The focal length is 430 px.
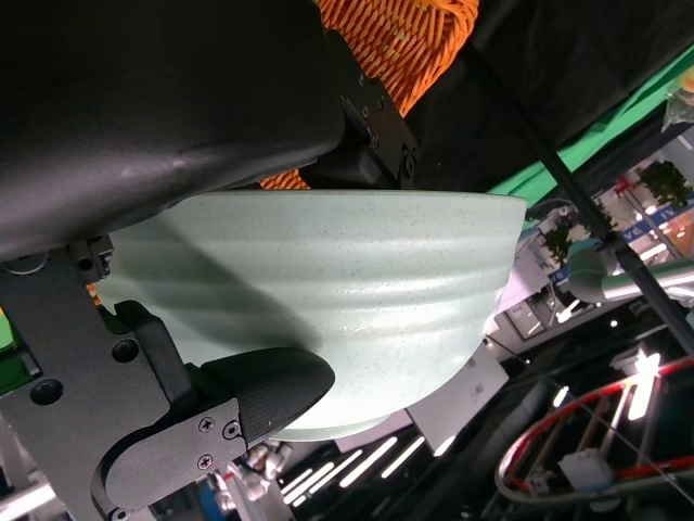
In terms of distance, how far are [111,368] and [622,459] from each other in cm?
416.5

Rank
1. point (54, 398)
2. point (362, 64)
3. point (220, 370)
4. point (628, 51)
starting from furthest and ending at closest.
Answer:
point (628, 51), point (362, 64), point (220, 370), point (54, 398)

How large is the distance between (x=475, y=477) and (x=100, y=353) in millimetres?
4670

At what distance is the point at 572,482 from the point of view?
3.281m

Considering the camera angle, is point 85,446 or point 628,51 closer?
point 85,446

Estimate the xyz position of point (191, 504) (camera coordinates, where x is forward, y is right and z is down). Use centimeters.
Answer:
(259.9, -100.5, 149.2)

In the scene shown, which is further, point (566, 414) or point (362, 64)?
point (566, 414)

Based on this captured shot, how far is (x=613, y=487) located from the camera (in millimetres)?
3036

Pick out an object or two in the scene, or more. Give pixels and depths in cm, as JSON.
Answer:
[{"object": "bowl", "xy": [325, 294], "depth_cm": 9.8}]

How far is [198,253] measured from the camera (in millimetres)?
98

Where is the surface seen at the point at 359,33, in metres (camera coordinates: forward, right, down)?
(0.275, 0.003, -0.148)

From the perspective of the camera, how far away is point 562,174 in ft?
1.989

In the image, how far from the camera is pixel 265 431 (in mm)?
82

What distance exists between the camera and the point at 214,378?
0.083 metres

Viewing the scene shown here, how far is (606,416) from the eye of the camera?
12.626 feet

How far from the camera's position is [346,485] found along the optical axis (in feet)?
15.652

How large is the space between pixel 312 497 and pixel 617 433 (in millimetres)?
3216

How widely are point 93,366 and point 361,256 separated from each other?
5.5 centimetres
